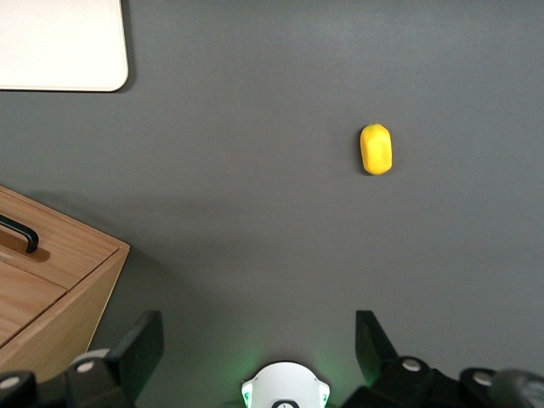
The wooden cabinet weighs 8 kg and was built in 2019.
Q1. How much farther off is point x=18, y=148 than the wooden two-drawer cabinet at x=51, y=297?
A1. 5.3 inches

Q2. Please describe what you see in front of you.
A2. I see a grey surface with a small yellow object on it and a wooden cabinet with a black handle at the left. Part of a flat white object with a rounded corner shows at the top left. My black gripper fingers and a white part with green lights are at the bottom.

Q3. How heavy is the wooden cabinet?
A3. 8 kg

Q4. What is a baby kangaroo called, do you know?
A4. A joey

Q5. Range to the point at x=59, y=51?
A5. 19.9 inches

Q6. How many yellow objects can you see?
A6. There is one yellow object.

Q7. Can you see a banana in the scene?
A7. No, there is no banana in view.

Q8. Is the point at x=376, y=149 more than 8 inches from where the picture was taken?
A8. yes

